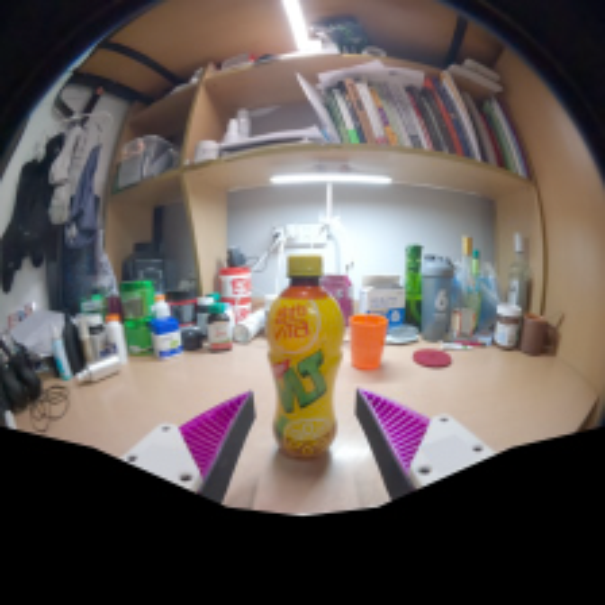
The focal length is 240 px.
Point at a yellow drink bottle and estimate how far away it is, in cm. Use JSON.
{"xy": [306, 360], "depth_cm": 18.3}
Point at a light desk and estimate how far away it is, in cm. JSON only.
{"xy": [163, 411], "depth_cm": 27.3}
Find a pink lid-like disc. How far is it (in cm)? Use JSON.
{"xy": [430, 357], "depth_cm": 44.5}
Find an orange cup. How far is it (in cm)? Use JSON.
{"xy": [368, 341], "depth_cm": 41.7}
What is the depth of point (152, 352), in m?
0.481
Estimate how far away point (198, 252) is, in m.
0.614
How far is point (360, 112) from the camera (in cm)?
43.3
